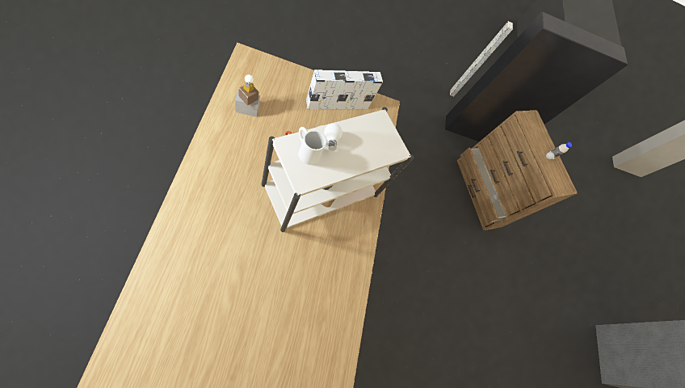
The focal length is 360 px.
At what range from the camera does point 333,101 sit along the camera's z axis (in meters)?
1.575

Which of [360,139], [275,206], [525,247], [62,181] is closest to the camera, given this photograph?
[360,139]

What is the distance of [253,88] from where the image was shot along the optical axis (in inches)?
54.72

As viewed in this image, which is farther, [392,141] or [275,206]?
[275,206]

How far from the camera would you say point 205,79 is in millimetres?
2421

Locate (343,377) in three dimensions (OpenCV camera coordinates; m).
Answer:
(0.004, 0.624, 1.216)

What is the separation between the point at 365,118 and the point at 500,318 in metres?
1.820

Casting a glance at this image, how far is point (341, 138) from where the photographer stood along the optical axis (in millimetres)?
1163

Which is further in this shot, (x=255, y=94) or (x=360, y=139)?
(x=255, y=94)

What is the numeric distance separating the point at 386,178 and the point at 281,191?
401mm

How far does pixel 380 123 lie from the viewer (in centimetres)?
123.0

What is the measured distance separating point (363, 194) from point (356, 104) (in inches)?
17.18

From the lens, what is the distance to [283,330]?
122.1 cm

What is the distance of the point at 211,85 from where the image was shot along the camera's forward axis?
7.928ft

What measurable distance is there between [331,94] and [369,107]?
0.245m

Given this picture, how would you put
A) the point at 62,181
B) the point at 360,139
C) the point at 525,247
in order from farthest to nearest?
the point at 525,247
the point at 62,181
the point at 360,139

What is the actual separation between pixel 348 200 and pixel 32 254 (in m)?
1.623

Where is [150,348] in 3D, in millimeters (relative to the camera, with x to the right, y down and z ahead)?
(-591, 477, 1099)

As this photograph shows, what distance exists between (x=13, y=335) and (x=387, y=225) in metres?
2.004

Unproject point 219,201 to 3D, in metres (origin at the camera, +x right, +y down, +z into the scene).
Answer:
(-0.459, 0.029, 1.329)

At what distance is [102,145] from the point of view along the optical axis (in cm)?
207.0

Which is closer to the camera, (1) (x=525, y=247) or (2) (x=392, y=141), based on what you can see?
(2) (x=392, y=141)

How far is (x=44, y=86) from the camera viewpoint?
2.107 meters
